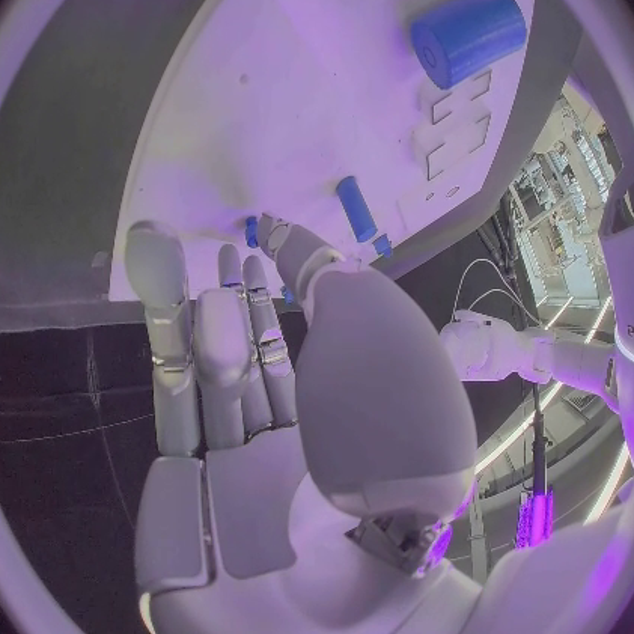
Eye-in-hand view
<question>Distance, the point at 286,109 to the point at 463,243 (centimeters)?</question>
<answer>80.5 centimeters.</answer>
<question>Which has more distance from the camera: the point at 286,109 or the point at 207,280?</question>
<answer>The point at 207,280.</answer>
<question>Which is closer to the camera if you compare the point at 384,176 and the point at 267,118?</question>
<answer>The point at 267,118.</answer>
